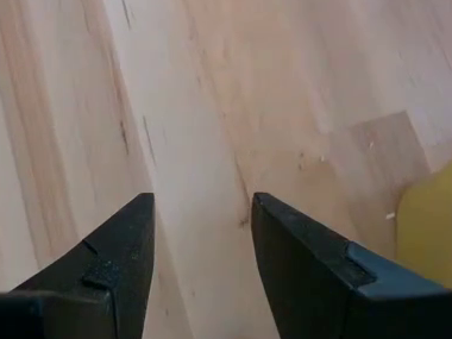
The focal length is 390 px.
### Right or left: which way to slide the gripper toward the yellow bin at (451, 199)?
right

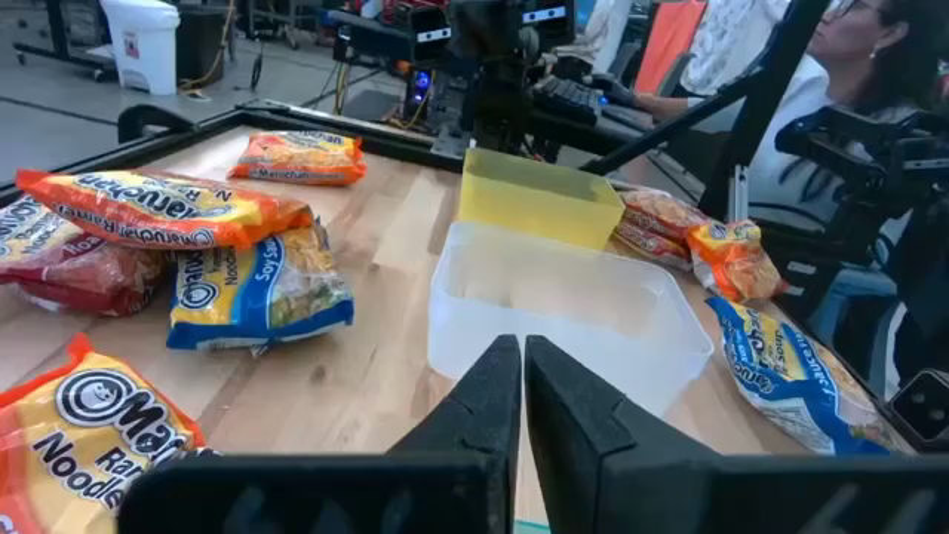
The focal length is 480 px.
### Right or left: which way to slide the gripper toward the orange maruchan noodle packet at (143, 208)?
left

